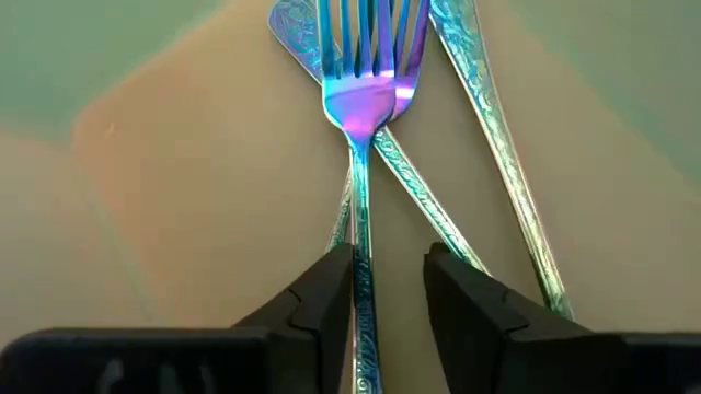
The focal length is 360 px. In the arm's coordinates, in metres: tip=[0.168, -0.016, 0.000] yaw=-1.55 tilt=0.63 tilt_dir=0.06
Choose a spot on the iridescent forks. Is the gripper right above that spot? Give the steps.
Iridescent forks: pixel (358, 93)
Going straight down, the gripper lands at: (389, 259)
Error right in the image ≈ -0.009 m
Error up in the image ≈ 0.049 m
Image right, in the arm's axes = (cos(yaw), sin(yaw)) = (cos(-1.55), sin(-1.55)) = (0.021, -1.000)
Image up, in the arm's axes = (-sin(yaw), cos(yaw)) = (1.000, 0.021)
Move = error right × image right + error up × image up = -0.009 × (0.021, -1.000) + 0.049 × (1.000, 0.021) = (0.049, 0.010) m
Goal = tip + move = (0.168, -0.016) + (0.049, 0.010) = (0.217, -0.006) m
Distance to move = √(0.049² + 0.010²) = 0.050 m
Lined up (within 0.02 m)? 0.050 ≥ 0.02, so no
